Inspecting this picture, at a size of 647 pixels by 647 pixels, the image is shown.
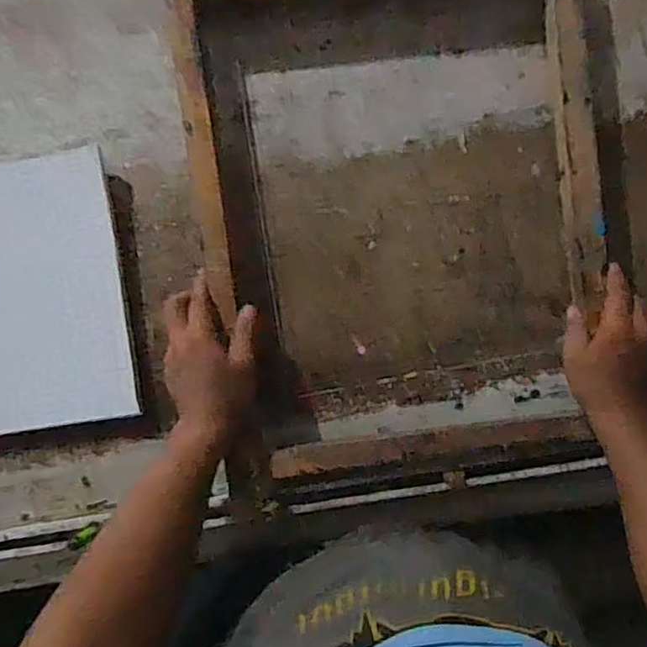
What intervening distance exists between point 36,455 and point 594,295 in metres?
0.604

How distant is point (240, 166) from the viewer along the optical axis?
67.7 centimetres

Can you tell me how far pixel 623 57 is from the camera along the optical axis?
64.6 centimetres

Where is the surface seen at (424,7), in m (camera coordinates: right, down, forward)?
(0.106, -0.309, 0.652)

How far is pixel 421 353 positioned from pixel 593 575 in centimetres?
28.6

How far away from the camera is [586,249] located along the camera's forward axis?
591 millimetres

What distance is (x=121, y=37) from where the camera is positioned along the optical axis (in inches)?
27.33

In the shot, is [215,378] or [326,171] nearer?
[215,378]

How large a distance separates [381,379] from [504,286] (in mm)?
165

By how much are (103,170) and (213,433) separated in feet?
0.978

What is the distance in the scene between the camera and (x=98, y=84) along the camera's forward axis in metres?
0.696

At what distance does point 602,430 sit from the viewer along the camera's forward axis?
0.535 meters

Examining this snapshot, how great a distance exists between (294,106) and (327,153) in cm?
5.6

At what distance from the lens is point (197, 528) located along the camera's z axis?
1.751ft

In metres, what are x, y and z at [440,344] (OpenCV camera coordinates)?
(0.129, 0.026, 0.657)

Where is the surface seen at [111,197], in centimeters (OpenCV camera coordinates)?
(-20.9, -12.1, 67.8)

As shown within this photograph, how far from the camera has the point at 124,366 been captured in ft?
2.195

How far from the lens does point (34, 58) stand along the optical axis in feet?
2.323

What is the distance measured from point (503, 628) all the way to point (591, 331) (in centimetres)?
31.2

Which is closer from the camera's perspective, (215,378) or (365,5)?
(215,378)
